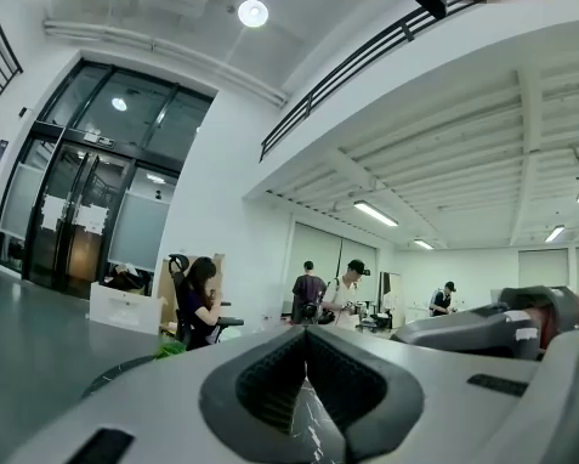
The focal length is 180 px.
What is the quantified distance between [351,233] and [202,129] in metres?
4.375

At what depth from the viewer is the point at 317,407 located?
1.619 feet

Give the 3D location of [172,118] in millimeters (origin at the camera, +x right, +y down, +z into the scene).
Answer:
(-2445, -2357, 3176)

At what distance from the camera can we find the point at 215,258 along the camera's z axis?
3.081 meters

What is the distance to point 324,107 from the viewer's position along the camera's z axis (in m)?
1.631

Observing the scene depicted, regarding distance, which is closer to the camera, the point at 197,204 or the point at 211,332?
the point at 211,332

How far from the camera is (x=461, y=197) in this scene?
2.206 meters

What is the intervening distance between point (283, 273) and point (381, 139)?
2.985m

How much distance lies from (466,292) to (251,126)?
23.356 ft

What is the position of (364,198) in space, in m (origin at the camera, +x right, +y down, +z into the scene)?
(1.322, -0.600, 3.054)

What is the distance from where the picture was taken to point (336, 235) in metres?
4.713

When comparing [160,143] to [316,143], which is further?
[160,143]

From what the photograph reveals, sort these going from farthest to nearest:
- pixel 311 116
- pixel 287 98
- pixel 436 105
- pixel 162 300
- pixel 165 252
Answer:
pixel 287 98, pixel 165 252, pixel 162 300, pixel 311 116, pixel 436 105

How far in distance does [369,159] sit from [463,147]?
1094 millimetres

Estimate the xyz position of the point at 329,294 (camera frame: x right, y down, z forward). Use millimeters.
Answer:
(444, 703, 1952)

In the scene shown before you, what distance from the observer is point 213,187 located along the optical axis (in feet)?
10.412

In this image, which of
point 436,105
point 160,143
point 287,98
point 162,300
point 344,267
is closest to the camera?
point 436,105

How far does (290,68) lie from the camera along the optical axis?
3295 mm

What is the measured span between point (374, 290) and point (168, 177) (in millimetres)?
6270

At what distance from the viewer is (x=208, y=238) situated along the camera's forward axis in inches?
120.31

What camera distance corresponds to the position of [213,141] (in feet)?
10.609

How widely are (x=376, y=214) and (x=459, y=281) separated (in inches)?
163.29

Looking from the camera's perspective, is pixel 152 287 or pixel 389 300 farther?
pixel 389 300
